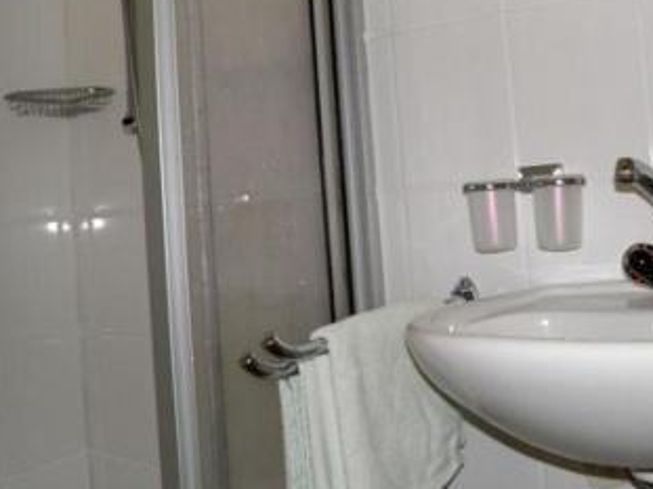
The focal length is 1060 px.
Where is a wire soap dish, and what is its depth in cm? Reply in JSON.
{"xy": [59, 101], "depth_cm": 154.7}
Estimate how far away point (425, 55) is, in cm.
127.8
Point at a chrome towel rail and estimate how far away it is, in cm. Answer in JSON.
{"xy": [318, 347], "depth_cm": 100.8}
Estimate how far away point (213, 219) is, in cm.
97.3
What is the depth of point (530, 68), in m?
1.20
